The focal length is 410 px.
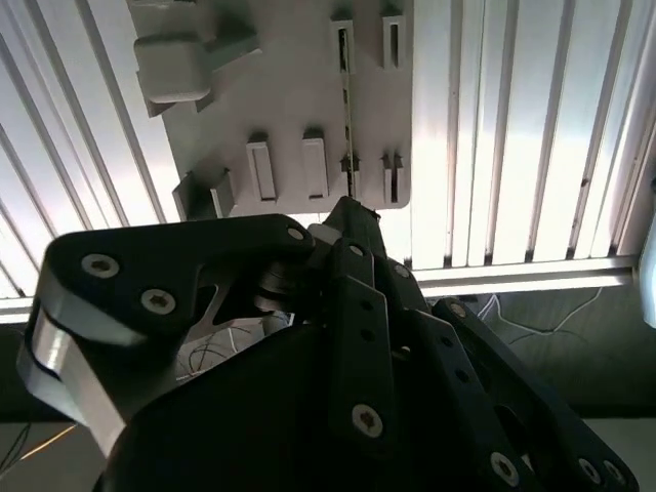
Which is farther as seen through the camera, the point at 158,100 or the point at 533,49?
the point at 533,49

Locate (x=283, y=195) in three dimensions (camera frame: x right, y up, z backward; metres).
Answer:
(-0.039, 0.043, -0.370)

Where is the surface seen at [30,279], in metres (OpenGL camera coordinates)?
(-0.331, -0.041, -0.448)

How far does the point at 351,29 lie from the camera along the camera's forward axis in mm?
278

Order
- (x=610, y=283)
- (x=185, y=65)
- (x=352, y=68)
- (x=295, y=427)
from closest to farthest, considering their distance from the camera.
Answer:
(x=295, y=427)
(x=185, y=65)
(x=352, y=68)
(x=610, y=283)

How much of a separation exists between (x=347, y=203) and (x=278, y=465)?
120 millimetres

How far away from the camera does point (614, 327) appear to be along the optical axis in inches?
58.74

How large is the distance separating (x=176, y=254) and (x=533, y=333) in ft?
5.511

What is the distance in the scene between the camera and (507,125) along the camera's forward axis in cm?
33.5

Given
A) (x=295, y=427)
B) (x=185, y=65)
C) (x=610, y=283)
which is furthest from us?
(x=610, y=283)

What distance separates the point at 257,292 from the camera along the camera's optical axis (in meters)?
0.112

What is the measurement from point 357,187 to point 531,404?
0.263m

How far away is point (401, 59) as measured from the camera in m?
0.288

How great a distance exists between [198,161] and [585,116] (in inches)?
12.91

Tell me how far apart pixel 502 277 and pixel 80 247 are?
410 millimetres

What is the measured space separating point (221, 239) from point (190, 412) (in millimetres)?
46

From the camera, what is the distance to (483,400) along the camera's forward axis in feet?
0.269

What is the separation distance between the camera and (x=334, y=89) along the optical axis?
321mm

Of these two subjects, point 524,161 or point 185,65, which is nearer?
point 185,65

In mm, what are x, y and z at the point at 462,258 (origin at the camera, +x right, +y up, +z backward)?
(137, -16, -408)

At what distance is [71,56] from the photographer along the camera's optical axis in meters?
0.323

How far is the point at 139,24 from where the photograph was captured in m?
0.304

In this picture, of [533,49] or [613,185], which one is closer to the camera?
[533,49]
